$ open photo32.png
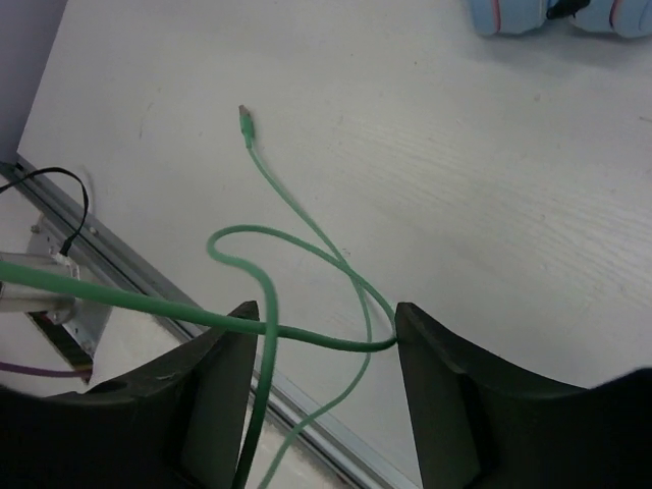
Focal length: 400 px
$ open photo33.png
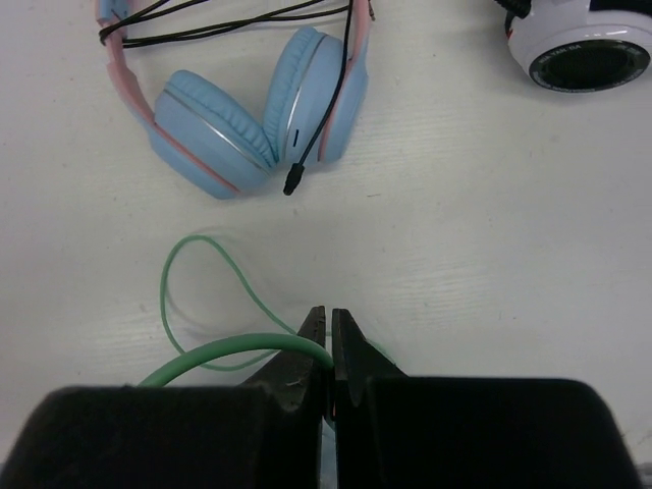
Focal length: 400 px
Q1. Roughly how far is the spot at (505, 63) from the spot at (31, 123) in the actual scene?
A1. 14.1 inches

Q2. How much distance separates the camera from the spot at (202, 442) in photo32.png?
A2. That's 3.3 inches.

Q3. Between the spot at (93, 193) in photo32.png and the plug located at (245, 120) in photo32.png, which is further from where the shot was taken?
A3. The more distant is the spot at (93, 193) in photo32.png.

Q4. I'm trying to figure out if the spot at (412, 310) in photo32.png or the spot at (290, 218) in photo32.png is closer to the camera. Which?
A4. The spot at (412, 310) in photo32.png.

